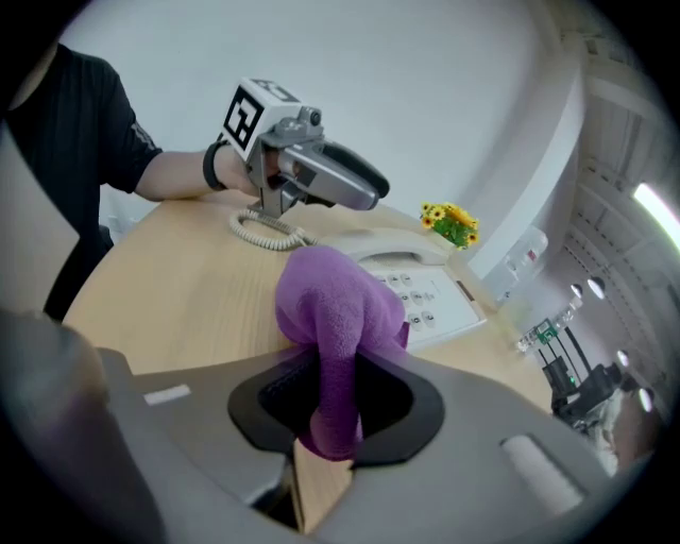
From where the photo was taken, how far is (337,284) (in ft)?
0.34

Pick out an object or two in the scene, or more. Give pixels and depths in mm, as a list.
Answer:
- purple cloth (335, 309): 96 mm

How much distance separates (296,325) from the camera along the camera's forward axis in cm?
10.7

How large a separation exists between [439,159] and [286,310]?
0.94m

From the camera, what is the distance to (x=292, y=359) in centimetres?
7.5

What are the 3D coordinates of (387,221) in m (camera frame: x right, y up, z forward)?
(0.164, 0.164, 0.546)

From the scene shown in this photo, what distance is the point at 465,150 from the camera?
607 millimetres

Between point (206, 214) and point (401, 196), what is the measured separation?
2.616 feet

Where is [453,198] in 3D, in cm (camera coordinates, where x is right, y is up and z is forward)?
(67.5, 41.9, 80.8)

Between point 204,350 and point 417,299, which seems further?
point 417,299

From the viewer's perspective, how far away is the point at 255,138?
0.12 meters

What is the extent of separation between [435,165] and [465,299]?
30.83 inches

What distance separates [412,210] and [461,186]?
0.36 metres

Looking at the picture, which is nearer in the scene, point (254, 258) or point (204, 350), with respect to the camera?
point (204, 350)

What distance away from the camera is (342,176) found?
0.432 ft

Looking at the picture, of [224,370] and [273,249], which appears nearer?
[224,370]

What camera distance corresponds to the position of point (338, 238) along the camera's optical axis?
20.8cm

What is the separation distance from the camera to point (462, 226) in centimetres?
38.1
